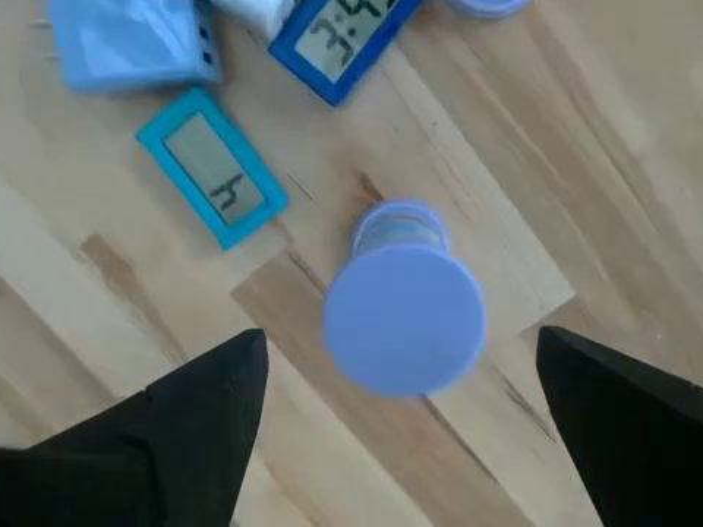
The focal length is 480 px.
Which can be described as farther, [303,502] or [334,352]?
[303,502]

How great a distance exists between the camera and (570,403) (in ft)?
0.299

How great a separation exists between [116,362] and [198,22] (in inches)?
6.73

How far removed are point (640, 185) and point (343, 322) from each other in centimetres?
16.1

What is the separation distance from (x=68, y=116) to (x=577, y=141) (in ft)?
0.754

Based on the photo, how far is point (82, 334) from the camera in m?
0.247

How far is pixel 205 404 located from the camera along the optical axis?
0.240ft

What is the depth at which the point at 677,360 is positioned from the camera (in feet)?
0.731

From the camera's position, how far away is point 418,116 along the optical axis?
20.6 centimetres

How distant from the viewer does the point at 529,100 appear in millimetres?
200

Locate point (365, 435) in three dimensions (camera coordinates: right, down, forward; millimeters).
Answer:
(8, 90, 247)

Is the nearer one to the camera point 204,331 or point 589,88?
point 589,88

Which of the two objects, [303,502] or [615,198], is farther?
[303,502]

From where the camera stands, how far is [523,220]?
8.39 inches

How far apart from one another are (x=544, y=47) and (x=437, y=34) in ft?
0.148

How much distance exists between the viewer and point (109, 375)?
0.252m

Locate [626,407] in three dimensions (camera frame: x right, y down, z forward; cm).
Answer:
(4.5, 2.3, 7.5)

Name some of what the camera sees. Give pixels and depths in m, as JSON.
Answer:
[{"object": "teal clock", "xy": [211, 164], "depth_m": 0.208}, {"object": "lavender hourglass", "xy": [403, 315], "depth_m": 0.124}]
